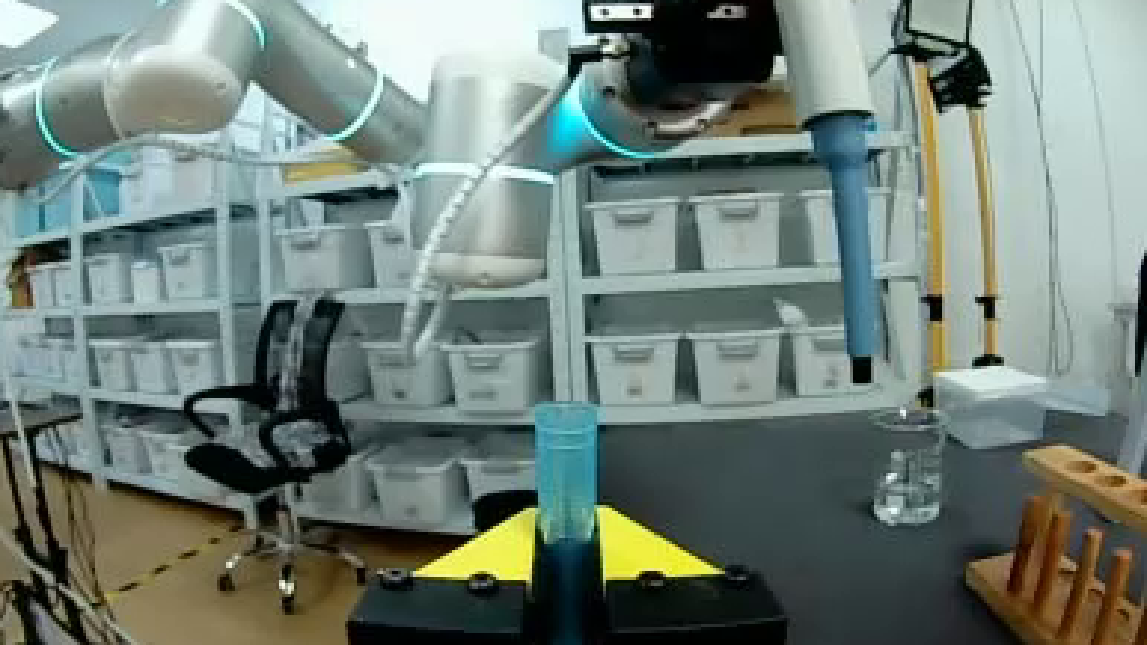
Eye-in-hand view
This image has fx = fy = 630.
Operator: which direction in depth does the bluish tube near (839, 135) travel to get to the white box near (634, 233): farther from the camera or closer to it?
A) closer
B) farther
Robot: B) farther
Operator: In this gripper camera view, is the white box near (634, 233) too wide to fit between fingers that open to 5 in?
A) No
B) Yes
Robot: B) Yes
Operator: Give the horizontal direction the bluish tube has to move in to be centred in the image.
A) right
B) left
Robot: B) left
